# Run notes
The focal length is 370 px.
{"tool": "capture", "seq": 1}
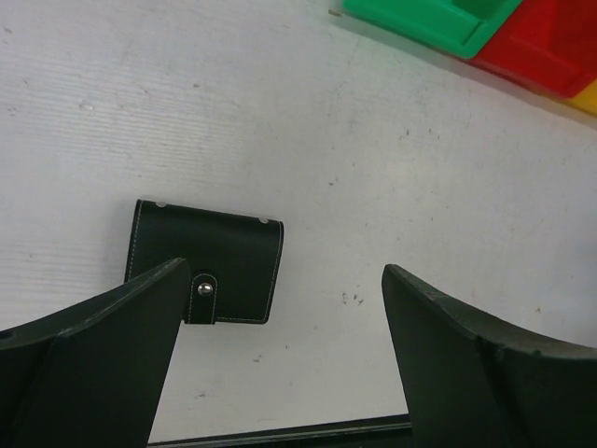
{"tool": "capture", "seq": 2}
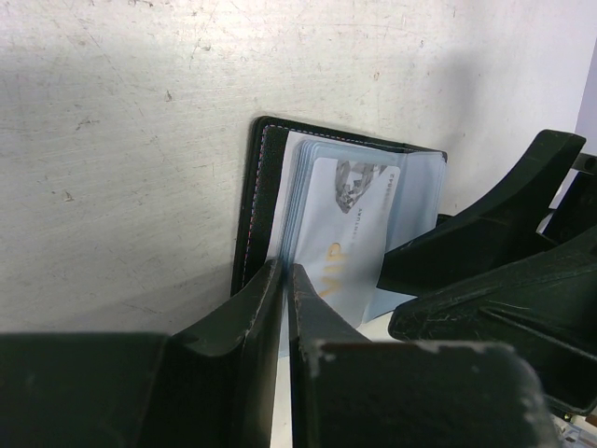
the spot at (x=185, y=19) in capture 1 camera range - 24.7 centimetres
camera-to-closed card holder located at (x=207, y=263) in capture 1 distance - 25.1 centimetres
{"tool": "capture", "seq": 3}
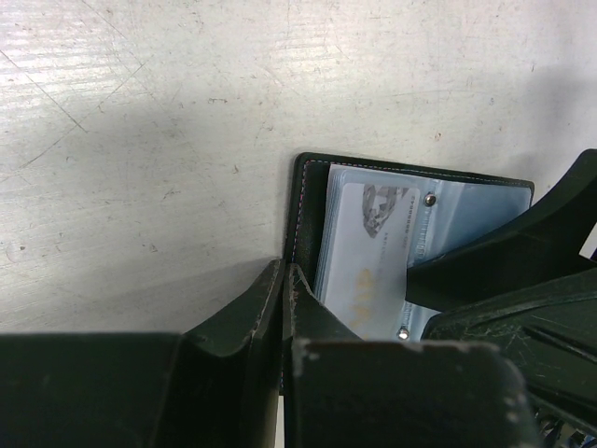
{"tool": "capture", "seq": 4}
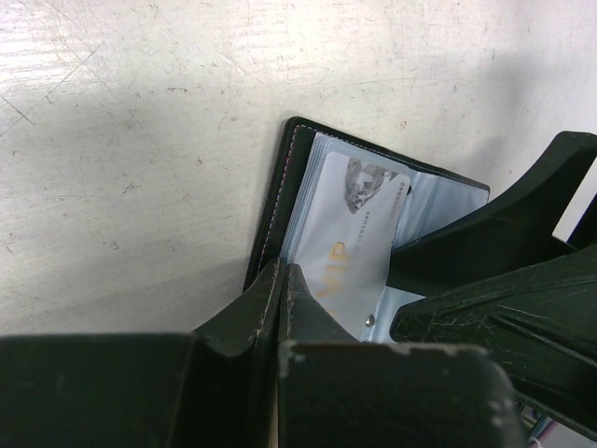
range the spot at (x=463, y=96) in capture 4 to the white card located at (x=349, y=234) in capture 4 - 10.9 centimetres
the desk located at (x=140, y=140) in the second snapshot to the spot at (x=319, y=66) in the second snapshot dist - 7.9 centimetres
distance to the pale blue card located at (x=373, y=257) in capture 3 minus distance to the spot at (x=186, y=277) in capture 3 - 2.7 centimetres
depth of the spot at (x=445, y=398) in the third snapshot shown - 3.1 centimetres
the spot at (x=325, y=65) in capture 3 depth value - 14.1 centimetres
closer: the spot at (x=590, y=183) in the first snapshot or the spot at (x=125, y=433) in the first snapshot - the spot at (x=125, y=433) in the first snapshot
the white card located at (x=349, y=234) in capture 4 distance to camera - 16.5 centimetres
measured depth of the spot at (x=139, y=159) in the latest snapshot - 11.9 centimetres
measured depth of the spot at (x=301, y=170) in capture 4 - 14.8 centimetres
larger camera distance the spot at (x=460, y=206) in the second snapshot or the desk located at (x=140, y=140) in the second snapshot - the spot at (x=460, y=206) in the second snapshot
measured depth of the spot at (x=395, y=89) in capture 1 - 30.9 centimetres
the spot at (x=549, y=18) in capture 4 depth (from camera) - 23.1 centimetres
